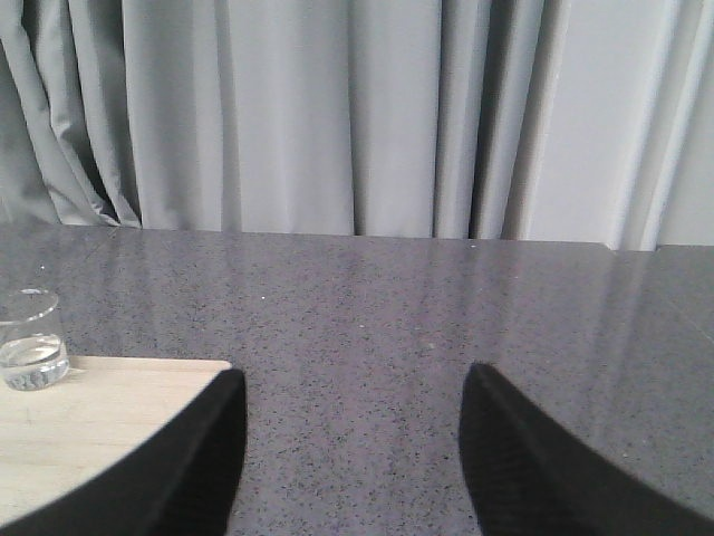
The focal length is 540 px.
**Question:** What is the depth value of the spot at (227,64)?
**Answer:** approximately 27.4 inches

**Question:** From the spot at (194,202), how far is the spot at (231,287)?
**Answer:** approximately 8.3 inches

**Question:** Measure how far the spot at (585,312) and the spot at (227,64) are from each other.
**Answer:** approximately 20.5 inches

